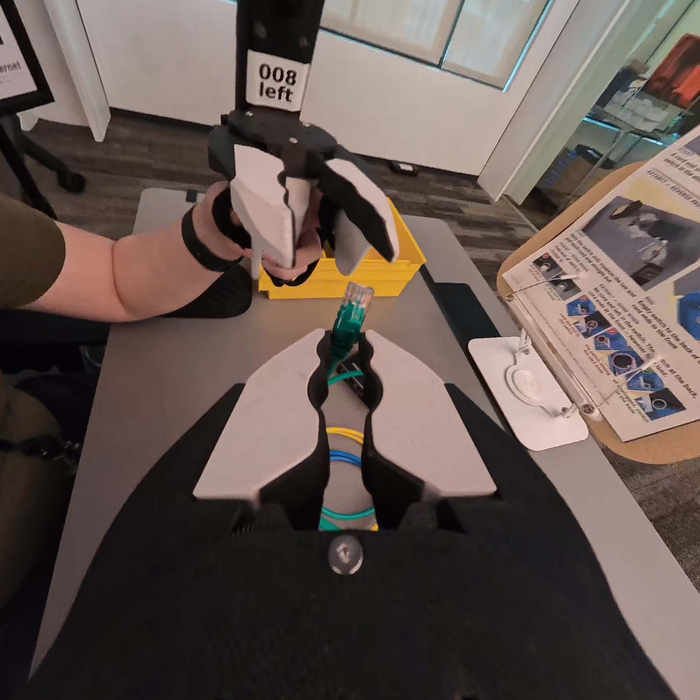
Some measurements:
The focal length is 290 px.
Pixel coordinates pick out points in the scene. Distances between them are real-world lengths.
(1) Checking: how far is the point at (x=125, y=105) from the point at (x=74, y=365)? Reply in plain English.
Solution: That's roughly 99.9 inches.
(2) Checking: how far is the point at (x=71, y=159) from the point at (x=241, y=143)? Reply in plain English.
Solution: That's roughly 96.1 inches.
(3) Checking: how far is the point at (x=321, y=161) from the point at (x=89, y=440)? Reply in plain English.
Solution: That's roughly 15.1 inches.
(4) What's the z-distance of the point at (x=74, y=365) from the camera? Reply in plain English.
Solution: Around 22.7 inches.
